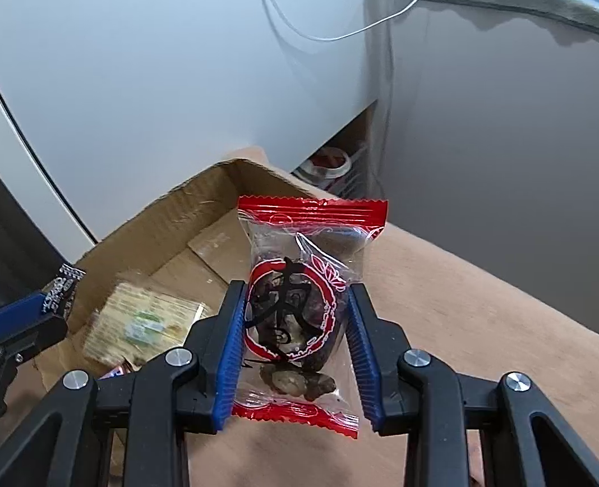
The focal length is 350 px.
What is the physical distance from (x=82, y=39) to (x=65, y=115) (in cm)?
7.5

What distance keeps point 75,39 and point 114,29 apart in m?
0.042

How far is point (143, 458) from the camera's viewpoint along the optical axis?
0.160ft

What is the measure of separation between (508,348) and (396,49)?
0.594 m

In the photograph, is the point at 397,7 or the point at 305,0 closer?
the point at 305,0

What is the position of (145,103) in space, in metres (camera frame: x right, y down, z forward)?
(-0.167, -0.148, 0.324)

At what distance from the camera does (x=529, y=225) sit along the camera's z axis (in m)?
0.643

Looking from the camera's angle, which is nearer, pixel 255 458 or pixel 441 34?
pixel 255 458

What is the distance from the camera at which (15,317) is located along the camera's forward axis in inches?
6.46

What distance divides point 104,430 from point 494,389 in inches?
3.76

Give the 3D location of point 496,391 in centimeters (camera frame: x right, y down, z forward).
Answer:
(4.9, 3.8, 7.1)

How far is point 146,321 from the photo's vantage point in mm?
242

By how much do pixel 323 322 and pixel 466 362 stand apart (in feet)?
0.634

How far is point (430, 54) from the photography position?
554 mm

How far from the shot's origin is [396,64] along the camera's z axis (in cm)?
61.9

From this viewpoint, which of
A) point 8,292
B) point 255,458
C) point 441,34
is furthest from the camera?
point 441,34

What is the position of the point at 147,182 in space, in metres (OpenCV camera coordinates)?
(-0.181, -0.070, 0.379)

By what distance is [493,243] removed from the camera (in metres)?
0.752

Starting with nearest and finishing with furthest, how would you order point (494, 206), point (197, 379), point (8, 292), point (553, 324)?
1. point (197, 379)
2. point (553, 324)
3. point (8, 292)
4. point (494, 206)

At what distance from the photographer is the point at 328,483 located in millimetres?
198

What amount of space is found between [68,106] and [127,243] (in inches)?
5.77

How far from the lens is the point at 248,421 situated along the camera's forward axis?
0.232 metres

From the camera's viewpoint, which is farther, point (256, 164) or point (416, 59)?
point (416, 59)
